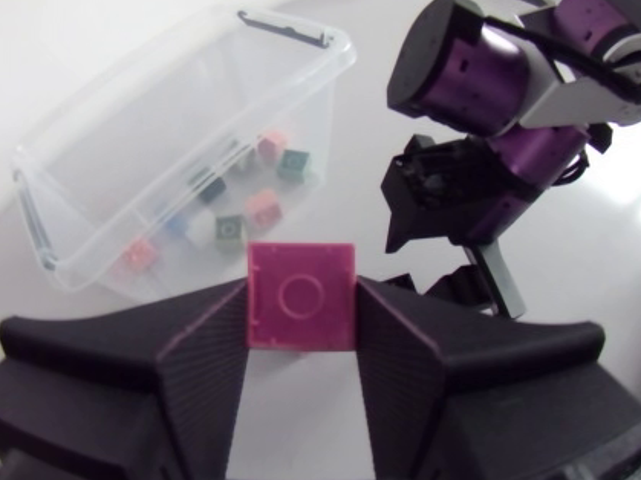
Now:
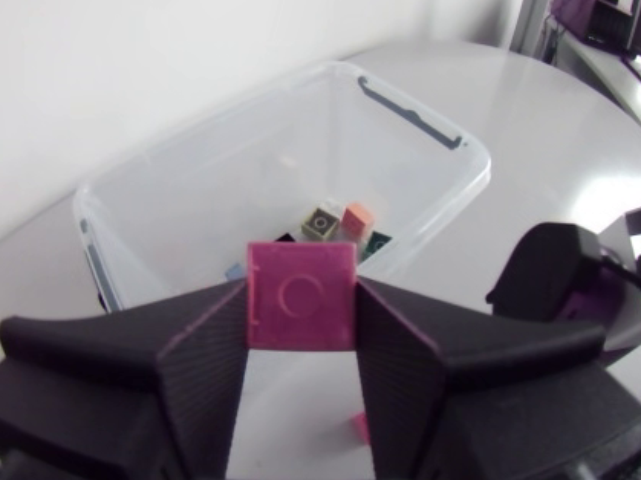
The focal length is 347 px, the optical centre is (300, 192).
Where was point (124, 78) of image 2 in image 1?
[58, 68]
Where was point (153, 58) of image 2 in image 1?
[81, 45]
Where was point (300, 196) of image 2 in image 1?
[215, 131]
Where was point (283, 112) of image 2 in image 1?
[177, 55]
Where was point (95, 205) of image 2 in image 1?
[26, 159]
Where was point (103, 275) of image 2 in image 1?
[28, 205]
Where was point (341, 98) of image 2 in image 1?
[229, 33]
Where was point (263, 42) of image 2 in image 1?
[180, 11]
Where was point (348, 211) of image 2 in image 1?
[263, 139]
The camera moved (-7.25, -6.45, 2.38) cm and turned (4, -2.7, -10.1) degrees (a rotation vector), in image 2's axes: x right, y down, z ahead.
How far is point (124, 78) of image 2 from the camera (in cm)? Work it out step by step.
In image 1: (58, 68)
Lens distortion: too large to triangulate
Depth by eye ≈ 43.6 cm
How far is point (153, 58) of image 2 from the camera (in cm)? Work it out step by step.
In image 1: (81, 45)
Lens distortion: too large to triangulate
Depth by eye ≈ 44.8 cm
